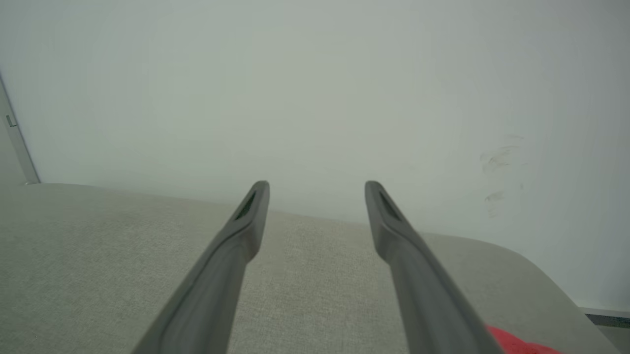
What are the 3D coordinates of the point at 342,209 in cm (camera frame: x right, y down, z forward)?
(7.8, 9.4, 63.6)

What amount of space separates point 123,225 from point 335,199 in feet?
1.454

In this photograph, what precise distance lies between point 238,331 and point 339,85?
48.3cm

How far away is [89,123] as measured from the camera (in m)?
0.678

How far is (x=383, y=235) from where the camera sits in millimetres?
82

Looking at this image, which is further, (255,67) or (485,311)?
(255,67)

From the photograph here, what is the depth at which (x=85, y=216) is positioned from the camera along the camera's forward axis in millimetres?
404

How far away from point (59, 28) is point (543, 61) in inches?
45.56

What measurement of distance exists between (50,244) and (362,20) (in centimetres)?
65.9

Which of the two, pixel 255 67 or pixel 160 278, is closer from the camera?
pixel 160 278

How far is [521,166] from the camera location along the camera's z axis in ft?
1.744

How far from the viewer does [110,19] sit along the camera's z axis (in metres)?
0.565

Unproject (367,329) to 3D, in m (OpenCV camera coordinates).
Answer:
(0.057, 0.163, 0.247)

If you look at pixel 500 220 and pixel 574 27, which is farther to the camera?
pixel 500 220

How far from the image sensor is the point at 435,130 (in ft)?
1.753

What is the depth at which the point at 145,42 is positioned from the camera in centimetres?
57.0

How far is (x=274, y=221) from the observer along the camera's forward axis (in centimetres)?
44.0
